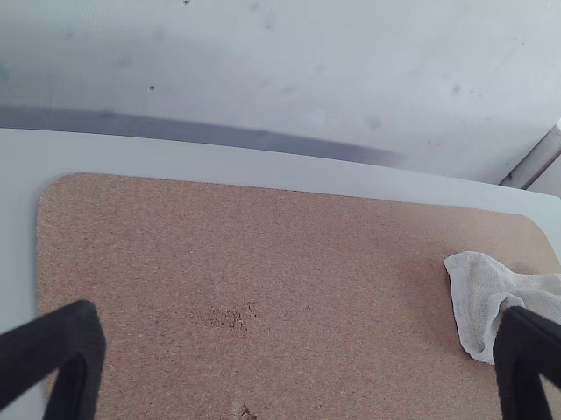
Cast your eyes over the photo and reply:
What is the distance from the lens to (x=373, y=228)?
1.455 ft

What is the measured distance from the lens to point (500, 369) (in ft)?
0.304

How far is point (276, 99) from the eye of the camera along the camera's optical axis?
750mm

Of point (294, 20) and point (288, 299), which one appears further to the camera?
point (294, 20)

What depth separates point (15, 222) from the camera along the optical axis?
268mm

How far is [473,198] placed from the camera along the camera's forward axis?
0.587 metres

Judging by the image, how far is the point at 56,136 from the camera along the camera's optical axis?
330 mm

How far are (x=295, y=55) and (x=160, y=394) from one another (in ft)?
1.834

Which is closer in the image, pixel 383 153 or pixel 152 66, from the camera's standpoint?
pixel 152 66

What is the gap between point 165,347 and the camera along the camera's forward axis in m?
0.272

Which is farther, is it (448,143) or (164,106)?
(448,143)

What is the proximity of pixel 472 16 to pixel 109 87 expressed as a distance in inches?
23.32

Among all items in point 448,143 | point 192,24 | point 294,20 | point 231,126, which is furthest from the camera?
point 448,143

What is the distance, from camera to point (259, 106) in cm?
75.1

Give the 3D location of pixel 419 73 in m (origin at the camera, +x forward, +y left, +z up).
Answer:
(0.791, -0.205, 0.255)

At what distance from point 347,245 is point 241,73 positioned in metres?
0.383

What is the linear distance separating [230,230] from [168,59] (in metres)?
0.370

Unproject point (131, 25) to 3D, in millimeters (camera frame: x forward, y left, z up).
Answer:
(548, 222, 252)

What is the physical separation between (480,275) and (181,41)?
47.6 centimetres

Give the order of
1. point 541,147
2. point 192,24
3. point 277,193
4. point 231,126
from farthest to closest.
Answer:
point 541,147
point 231,126
point 192,24
point 277,193

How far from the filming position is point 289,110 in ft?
2.563

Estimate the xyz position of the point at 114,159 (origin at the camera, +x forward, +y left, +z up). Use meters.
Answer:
(0.346, 0.145, 0.046)

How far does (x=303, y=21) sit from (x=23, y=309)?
548 millimetres
